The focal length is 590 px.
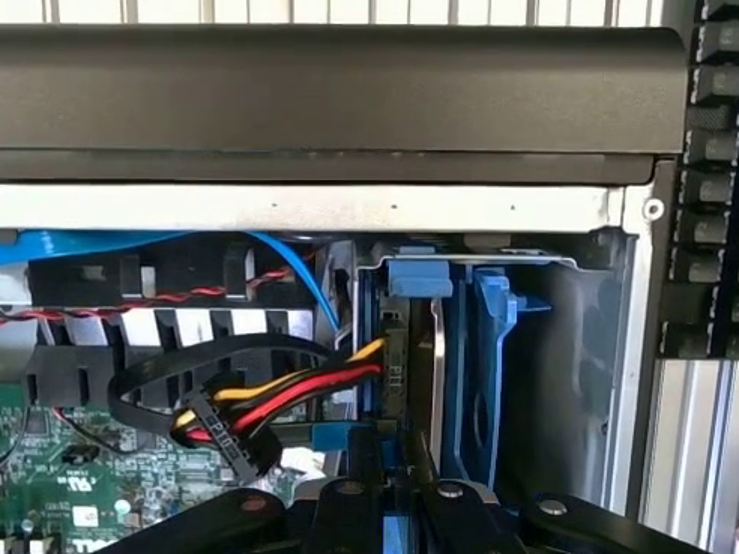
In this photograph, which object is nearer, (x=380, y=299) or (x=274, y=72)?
(x=274, y=72)

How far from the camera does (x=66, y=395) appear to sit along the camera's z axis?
8.84 inches

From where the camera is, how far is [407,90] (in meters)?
0.14

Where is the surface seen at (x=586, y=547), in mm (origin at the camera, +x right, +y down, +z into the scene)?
(35, 43, 96)

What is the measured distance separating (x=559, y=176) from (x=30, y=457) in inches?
12.10

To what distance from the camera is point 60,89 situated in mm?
132

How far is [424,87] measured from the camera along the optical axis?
0.445 ft

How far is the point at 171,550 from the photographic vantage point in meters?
0.09

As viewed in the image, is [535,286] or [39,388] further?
[39,388]

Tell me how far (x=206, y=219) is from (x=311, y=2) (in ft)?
0.67

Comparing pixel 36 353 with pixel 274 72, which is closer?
pixel 274 72

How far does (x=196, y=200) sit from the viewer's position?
0.455 feet

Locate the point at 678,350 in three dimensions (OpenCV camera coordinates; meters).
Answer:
(0.156, 0.037, 0.305)

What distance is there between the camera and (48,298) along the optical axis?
20.9 centimetres

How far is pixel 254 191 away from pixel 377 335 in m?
0.06

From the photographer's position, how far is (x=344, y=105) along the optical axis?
135 millimetres

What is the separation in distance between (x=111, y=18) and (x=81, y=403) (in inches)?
7.70
